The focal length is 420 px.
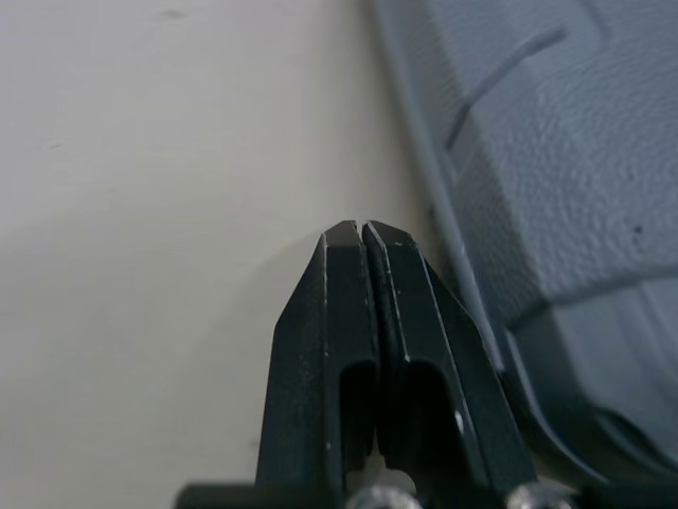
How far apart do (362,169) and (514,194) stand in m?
0.06

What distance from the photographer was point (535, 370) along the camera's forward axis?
6.3 cm

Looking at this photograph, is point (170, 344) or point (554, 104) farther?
point (170, 344)

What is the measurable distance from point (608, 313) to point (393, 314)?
0.03m

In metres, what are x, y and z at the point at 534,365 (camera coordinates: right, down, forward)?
(0.030, 0.017, 0.064)

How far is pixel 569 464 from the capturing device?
64 millimetres

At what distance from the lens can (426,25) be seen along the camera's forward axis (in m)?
0.09

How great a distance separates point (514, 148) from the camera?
66 millimetres

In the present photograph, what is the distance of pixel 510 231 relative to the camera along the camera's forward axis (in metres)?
0.07

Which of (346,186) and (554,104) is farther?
(346,186)

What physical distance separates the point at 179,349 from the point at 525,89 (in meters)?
0.09

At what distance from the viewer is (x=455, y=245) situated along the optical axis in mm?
77

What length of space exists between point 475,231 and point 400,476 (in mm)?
42

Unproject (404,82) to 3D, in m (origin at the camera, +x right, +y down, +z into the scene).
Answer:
(0.017, -0.043, 0.104)

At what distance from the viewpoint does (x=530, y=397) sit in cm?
6.4

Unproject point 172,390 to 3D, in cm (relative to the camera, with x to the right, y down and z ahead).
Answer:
(-3.7, 3.1, 9.1)

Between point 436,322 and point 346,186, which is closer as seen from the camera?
point 436,322

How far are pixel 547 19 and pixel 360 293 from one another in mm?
60

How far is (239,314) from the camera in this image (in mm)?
100

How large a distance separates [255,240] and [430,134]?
5.2 cm

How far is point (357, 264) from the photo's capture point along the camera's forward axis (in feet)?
0.23
